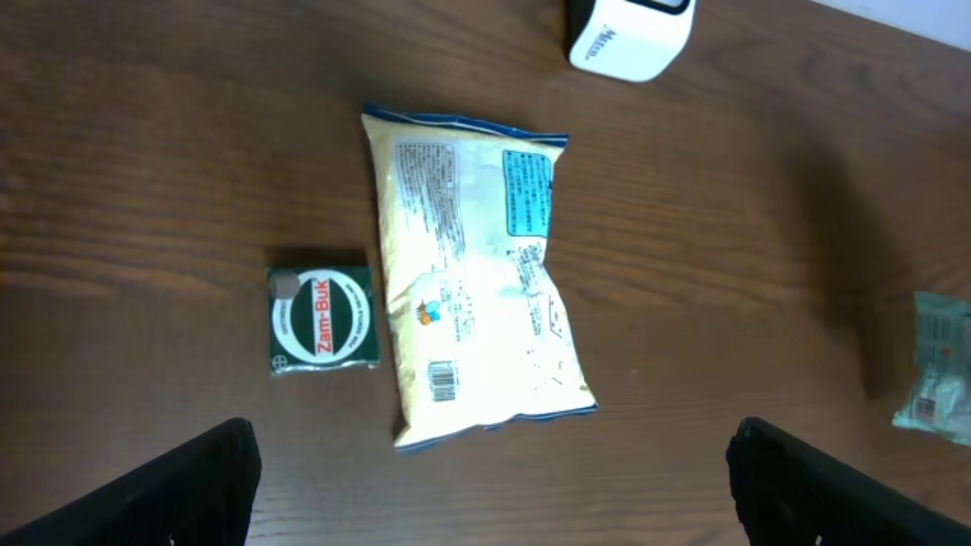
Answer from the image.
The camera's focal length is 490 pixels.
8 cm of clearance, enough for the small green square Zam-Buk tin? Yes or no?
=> yes
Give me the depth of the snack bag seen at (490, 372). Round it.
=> around 31 cm
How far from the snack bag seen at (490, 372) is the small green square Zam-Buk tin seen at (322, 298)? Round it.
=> around 11 cm
